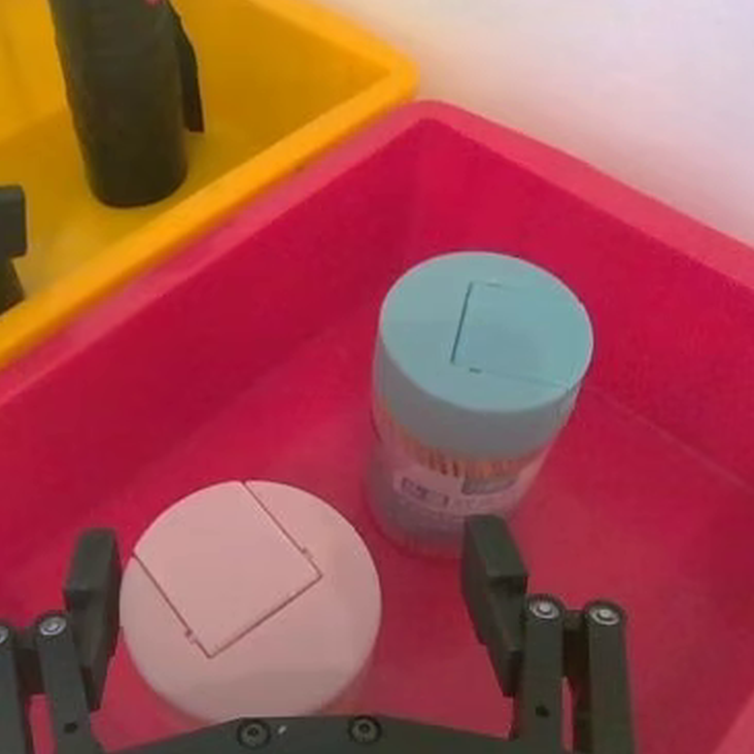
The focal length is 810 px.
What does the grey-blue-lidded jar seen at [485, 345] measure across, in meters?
Approximately 0.045 m
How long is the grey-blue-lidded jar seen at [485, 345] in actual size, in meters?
Approximately 0.068 m
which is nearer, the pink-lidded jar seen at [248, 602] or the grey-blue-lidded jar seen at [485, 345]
The pink-lidded jar
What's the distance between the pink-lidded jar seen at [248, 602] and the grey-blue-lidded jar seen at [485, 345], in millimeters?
Approximately 79 mm
